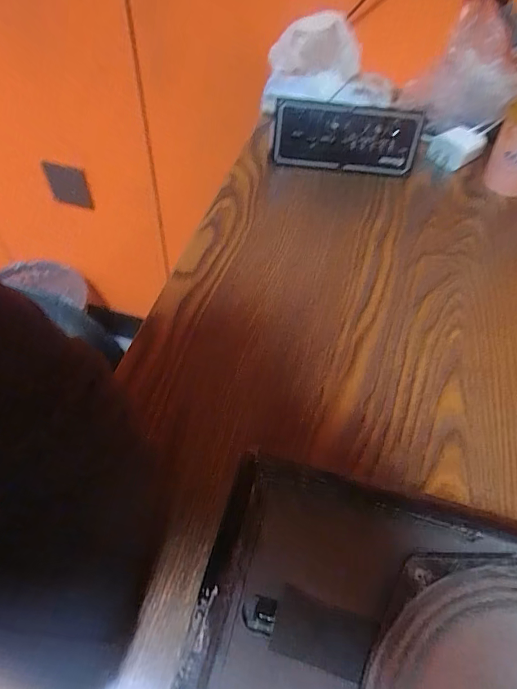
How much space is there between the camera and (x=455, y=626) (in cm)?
16.0

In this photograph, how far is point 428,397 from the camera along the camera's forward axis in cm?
31.1

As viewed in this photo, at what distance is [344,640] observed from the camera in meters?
0.156

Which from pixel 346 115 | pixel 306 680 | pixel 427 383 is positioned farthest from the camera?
pixel 346 115

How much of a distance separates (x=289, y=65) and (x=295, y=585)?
58.4 centimetres

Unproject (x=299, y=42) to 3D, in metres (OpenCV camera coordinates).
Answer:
(0.044, -0.323, 0.462)

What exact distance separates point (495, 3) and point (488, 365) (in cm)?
33.6

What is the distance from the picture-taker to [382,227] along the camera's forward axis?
1.289 feet

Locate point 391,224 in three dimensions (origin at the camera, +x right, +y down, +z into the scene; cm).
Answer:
(12.2, -11.0, 39.7)

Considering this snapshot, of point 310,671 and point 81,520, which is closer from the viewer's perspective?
point 310,671

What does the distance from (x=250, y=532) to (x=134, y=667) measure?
0.371 ft

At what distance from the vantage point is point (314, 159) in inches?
17.90

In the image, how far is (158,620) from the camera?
9.01 inches

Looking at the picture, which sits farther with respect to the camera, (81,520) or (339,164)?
(339,164)

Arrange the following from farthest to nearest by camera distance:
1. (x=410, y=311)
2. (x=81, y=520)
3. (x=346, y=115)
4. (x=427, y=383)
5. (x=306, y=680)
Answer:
(x=346, y=115) → (x=410, y=311) → (x=427, y=383) → (x=81, y=520) → (x=306, y=680)

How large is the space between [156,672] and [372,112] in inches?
18.26

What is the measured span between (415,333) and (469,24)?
0.994ft

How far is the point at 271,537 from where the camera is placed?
0.570 ft

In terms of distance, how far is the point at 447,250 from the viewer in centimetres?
39.7

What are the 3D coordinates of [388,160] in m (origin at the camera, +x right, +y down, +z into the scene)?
(0.132, -0.188, 0.441)

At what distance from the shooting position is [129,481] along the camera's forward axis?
0.246 m

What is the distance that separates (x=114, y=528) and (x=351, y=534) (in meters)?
0.139

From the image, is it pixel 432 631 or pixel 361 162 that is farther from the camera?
pixel 361 162
